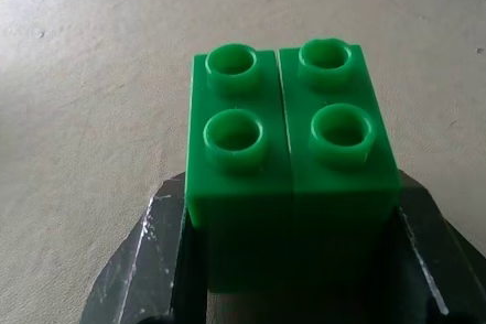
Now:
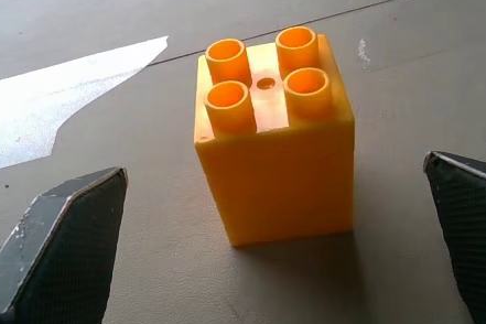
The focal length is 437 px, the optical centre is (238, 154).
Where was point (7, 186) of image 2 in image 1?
out of view
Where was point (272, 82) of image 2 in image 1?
moved
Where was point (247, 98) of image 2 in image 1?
moved
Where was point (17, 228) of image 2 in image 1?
on the gripper
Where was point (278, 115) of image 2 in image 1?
moved
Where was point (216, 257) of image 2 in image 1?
out of view
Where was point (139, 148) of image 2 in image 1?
out of view
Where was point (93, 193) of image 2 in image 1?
on the gripper
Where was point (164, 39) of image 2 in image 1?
out of view
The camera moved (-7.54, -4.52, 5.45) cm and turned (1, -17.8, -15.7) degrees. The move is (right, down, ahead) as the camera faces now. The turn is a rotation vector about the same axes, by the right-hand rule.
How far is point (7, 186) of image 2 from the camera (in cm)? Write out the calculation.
Match in image 1: out of view, so can't triangulate
Estimated depth ≈ 14.8 cm
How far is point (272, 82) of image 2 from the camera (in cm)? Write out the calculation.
Match in image 1: it moved, so can't triangulate
Estimated depth ≈ 9.8 cm
